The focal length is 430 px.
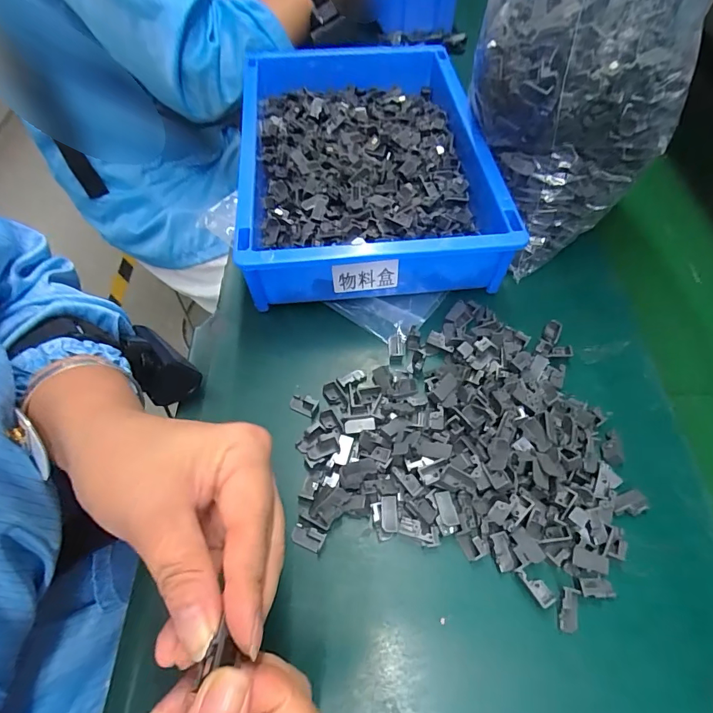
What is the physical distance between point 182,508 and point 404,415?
0.170m

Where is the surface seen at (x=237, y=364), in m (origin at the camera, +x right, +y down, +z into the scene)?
(-0.094, 0.007, 0.339)

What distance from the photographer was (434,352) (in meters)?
0.332

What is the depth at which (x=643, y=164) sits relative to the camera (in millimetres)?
340

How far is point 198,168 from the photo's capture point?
27.98 inches

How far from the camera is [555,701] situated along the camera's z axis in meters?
0.209

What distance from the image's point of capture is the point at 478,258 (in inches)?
12.38

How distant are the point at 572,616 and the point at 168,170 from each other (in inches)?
30.18

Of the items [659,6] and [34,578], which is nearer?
[34,578]

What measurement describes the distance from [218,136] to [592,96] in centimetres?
60.6

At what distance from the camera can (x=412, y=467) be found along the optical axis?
26.6cm

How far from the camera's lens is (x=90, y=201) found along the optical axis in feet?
2.359

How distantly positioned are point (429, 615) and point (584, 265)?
0.317 meters

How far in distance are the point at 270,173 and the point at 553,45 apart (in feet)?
0.791

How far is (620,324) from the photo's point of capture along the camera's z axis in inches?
14.05

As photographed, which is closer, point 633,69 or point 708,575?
point 708,575

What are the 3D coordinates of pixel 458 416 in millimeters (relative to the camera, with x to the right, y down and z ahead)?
(69, 41, 284)

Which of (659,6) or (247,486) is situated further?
(659,6)

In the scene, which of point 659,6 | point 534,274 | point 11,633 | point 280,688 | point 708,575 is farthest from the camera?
point 534,274

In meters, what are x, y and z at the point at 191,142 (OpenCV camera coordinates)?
(-0.261, -0.339, 0.705)

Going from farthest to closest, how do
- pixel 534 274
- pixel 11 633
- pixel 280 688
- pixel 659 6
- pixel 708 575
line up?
1. pixel 534 274
2. pixel 659 6
3. pixel 708 575
4. pixel 11 633
5. pixel 280 688

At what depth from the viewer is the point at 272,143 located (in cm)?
41.3

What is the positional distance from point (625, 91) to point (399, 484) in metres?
0.295
